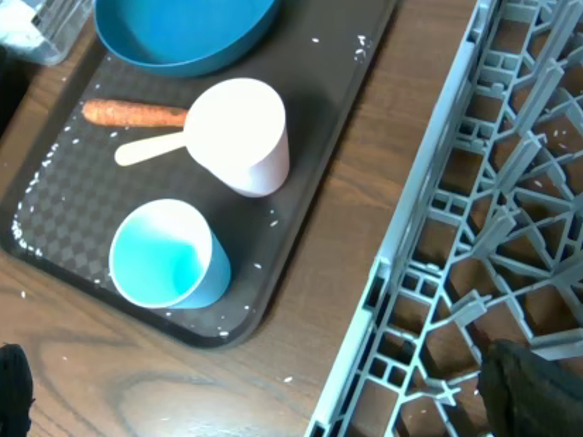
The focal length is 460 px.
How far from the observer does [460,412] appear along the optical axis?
0.325 metres

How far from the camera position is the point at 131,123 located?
1.417 ft

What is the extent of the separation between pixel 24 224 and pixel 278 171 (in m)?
0.269

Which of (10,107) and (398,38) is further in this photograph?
(10,107)

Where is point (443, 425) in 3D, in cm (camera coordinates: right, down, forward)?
(10.3, 14.1, 32.4)

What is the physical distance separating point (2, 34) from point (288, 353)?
17.51 inches

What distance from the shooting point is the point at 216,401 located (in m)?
0.357

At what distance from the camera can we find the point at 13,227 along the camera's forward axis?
1.434 ft

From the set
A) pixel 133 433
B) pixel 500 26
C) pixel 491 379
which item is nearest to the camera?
pixel 491 379

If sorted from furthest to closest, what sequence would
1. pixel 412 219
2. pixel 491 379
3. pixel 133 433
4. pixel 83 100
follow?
pixel 83 100
pixel 133 433
pixel 412 219
pixel 491 379

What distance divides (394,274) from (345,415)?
10.1cm

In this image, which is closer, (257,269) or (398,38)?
(257,269)

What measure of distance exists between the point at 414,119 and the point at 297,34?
147mm

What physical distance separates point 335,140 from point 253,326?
0.570ft

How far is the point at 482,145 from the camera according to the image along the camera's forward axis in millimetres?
373

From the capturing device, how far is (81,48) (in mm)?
501

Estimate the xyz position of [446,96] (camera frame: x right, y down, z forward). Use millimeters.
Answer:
(97, -77, 297)

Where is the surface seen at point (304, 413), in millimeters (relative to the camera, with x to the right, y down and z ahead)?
(9, 146, 345)

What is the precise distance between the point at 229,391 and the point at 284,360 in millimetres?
50

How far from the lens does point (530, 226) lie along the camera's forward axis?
0.340 m

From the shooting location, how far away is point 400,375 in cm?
33.2

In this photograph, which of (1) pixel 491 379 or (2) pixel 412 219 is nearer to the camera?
(1) pixel 491 379

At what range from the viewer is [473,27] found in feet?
1.028
